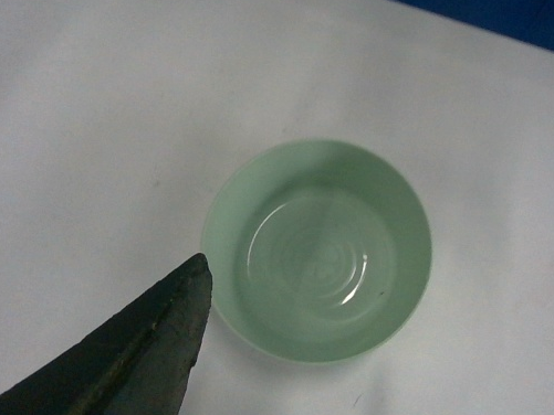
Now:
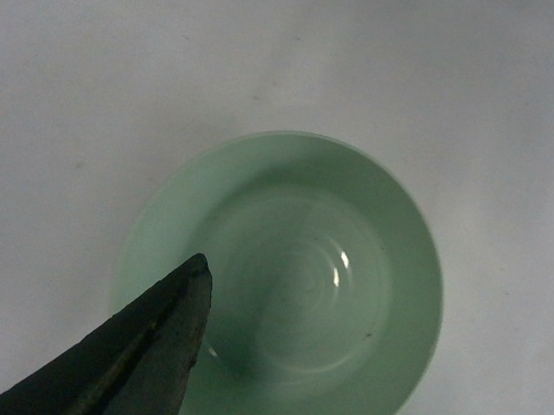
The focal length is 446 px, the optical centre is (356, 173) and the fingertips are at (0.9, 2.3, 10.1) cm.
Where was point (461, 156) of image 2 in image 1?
[443, 163]
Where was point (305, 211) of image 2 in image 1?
[327, 205]
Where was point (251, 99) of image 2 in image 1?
[281, 132]
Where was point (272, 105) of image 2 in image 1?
[297, 135]
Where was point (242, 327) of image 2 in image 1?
[285, 292]
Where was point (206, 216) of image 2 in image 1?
[253, 212]
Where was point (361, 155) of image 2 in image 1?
[368, 155]
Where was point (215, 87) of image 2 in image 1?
[254, 124]
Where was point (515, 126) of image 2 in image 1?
[483, 141]
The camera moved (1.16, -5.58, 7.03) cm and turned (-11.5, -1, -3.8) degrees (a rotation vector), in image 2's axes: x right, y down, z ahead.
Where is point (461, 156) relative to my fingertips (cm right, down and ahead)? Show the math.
Same point in image 1: (443, 163)
Lens distortion: small
Without the rotation = (443, 163) rotated by (11.5, 1, 3.8) degrees = (457, 78)
Shift in y = 78 - 156 = -78 px
Pixels from centre = 78 - 173 = -95 px
Depth = (focal length * move down - pixels from centre * move ahead) / shift = (446 * (-5.58) - (-95) * 7.03) / (-78) = (-2488.68 - (-667.85)) / (-78) = -1820.83 / (-78) = 23.3 cm
Right of the camera = (x - centre x) * depth / focal length = (461 - 356) * 23.3 / 446 = 5.5 cm
Down from the camera = (y - centre y) * depth / focal length = (156 - 173) * 23.3 / 446 = -0.9 cm
From the fingertips = (right, down, depth) - fingertips = (5.5, -0.9, 23.3) - (0.9, 2.3, 10.1) = (4.6, -3.2, 13.2) cm
Between the fingers? no
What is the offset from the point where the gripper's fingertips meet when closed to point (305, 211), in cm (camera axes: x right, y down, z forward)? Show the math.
Same point in image 1: (327, 205)
Lens distortion: small
Without the rotation = (327, 205) rotated by (11.5, 1, 3.8) degrees = (336, 113)
Shift in y = 113 - 211 = -98 px
Pixels from centre = 113 - 173 = -60 px
Depth = (focal length * move down - pixels from centre * move ahead) / shift = (446 * (-5.58) - (-60) * 7.03) / (-98) = (-2488.68 - (-421.8)) / (-98) = -2066.88 / (-98) = 21.1 cm
Right of the camera = (x - centre x) * depth / focal length = (305 - 356) * 21.1 / 446 = -2.4 cm
Down from the camera = (y - centre y) * depth / focal length = (211 - 173) * 21.1 / 446 = 1.8 cm
From the fingertips = (right, down, depth) - fingertips = (-2.4, 1.8, 21.1) - (0.9, 2.3, 10.1) = (-3.3, -0.5, 11.0) cm
Between the fingers? no
